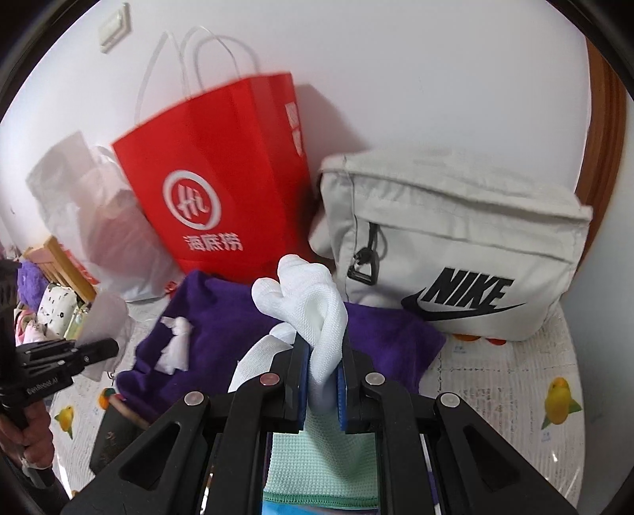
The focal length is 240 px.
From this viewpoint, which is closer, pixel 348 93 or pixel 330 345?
pixel 330 345

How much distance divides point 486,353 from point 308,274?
253 millimetres

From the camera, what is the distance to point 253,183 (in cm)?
23.1

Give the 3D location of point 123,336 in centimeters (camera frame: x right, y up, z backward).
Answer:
(-19.0, -6.4, -16.9)

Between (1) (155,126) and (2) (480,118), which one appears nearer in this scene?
(1) (155,126)

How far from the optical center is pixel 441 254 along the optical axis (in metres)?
0.205

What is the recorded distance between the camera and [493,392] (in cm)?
19.7

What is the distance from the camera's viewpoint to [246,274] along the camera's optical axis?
330mm

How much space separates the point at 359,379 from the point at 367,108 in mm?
307

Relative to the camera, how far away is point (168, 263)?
368mm

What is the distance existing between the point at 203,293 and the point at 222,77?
31.5 centimetres

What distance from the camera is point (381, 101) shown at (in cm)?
24.8

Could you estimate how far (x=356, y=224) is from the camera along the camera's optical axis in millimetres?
241

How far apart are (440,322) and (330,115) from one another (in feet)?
0.938

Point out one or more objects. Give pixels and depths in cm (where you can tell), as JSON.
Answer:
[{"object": "white glove", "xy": [312, 313], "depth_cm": 10.3}, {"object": "grey Nike bag", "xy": [455, 253], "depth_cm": 20.1}, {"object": "white wall", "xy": [396, 78], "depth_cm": 22.3}, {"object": "light switch", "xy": [114, 28]}]

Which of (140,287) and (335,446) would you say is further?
(140,287)

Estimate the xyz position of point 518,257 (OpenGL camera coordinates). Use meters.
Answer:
(0.194, 0.012, -0.183)

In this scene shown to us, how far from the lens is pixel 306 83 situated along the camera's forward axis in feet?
0.804
